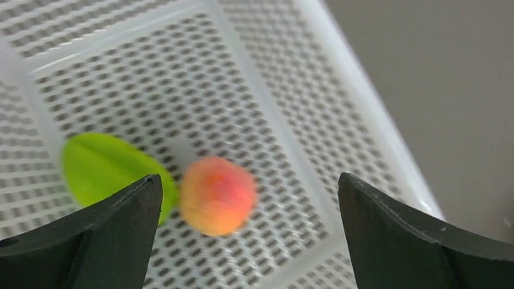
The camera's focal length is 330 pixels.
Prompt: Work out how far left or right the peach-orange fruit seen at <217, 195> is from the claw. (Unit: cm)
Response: left 2.3

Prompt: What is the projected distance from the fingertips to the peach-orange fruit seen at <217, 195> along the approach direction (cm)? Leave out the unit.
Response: 4.4

